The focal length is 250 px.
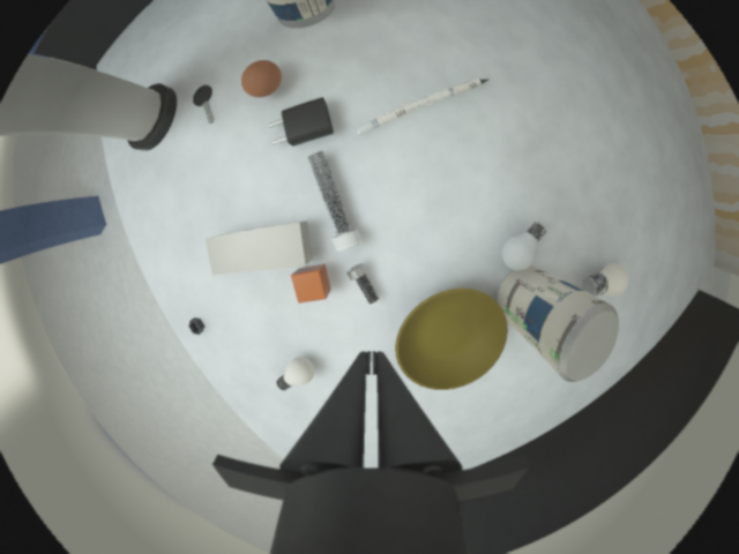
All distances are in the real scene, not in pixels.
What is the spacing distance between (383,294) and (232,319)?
6.97 inches

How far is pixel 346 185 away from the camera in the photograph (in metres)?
0.221

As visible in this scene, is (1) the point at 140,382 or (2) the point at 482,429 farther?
(1) the point at 140,382

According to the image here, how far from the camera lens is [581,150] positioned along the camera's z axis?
19.5cm

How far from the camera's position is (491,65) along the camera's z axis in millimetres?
178

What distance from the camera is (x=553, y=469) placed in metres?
0.305

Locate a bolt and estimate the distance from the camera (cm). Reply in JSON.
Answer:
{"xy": [363, 282], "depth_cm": 23.2}

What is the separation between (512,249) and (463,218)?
0.180 feet

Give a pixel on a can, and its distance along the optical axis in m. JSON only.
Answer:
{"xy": [560, 321], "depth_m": 0.141}

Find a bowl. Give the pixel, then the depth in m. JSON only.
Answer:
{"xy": [452, 338], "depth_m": 0.256}

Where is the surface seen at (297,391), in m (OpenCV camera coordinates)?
(-0.091, 0.145, 0.288)

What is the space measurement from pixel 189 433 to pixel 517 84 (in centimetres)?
233.9

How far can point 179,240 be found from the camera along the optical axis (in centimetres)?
24.0

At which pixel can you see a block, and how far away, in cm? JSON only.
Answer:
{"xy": [311, 283], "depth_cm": 21.9}

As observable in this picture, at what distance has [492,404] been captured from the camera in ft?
0.946

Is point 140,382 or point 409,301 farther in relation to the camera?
point 140,382

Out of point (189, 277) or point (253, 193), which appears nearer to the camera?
point (253, 193)

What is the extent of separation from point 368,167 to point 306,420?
0.321 m

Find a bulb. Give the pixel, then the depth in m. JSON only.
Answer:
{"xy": [296, 374], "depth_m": 0.244}

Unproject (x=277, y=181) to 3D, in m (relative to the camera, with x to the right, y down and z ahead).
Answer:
(-0.088, -0.092, 0.221)

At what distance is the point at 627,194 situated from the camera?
0.662 feet

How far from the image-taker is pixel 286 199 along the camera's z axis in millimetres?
226
